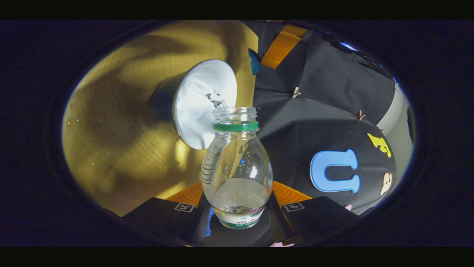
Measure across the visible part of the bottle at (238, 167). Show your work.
Real size ~ 5.9 cm
Opposite edges: (201, 167), (271, 167)
Size in pixels = 271 - 201 = 70 px
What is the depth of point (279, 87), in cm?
56.9
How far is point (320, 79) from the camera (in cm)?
45.7
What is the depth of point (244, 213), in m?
0.087
